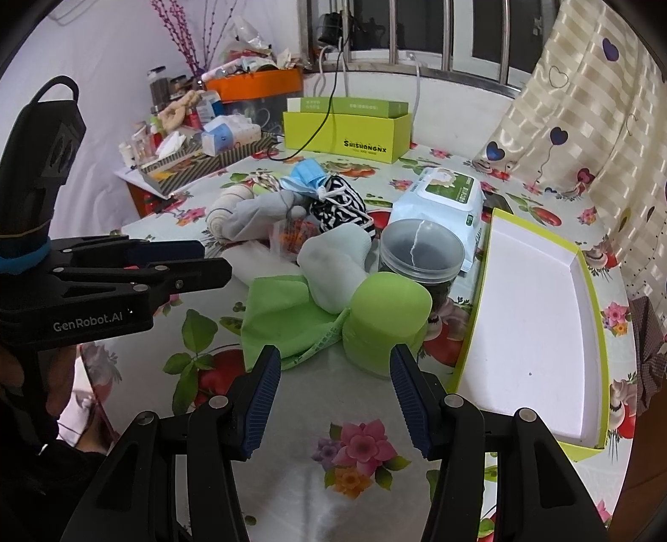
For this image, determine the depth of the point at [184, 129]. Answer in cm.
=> 65.2 cm.
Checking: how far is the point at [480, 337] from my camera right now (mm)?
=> 194 mm.
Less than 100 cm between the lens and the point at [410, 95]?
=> Yes.
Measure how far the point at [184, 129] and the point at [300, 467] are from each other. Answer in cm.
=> 90.9 cm.
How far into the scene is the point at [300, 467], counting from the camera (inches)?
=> 5.1 in.
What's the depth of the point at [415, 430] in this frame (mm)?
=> 74 mm.
